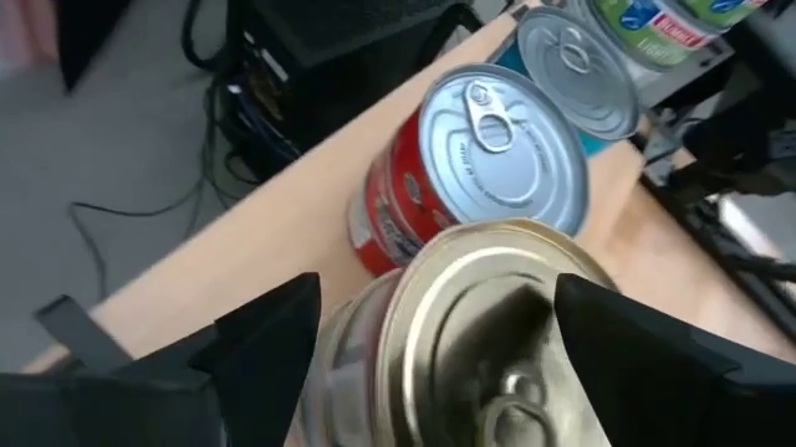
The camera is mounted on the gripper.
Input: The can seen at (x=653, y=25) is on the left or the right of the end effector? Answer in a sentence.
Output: To reach the can seen at (x=653, y=25), the hand has to go right.
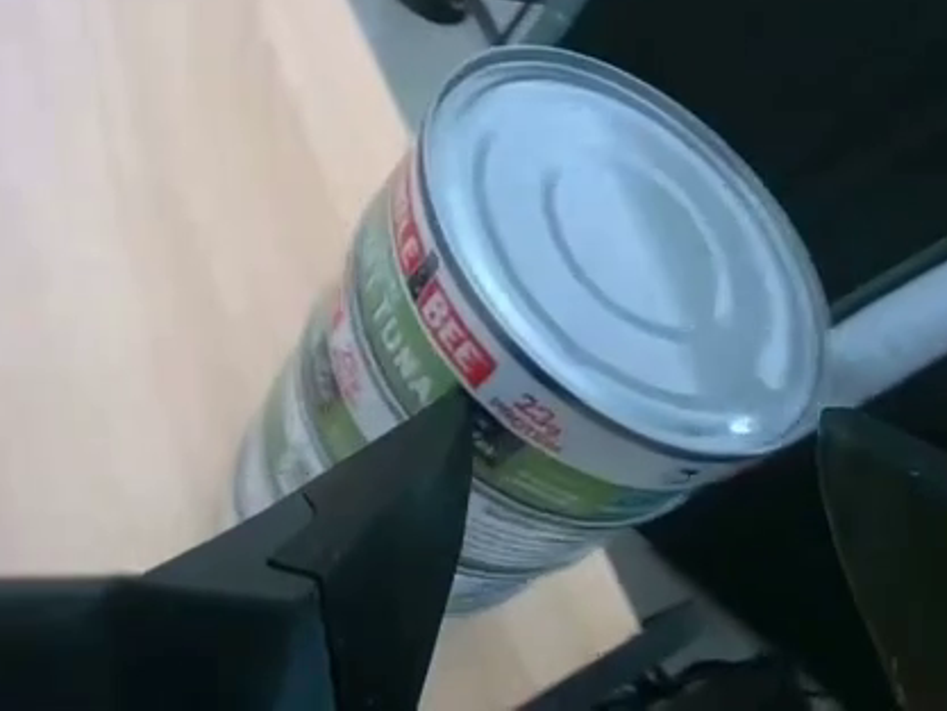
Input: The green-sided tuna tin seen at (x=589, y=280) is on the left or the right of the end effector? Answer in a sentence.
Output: To reach the green-sided tuna tin seen at (x=589, y=280), the hand has to go left.
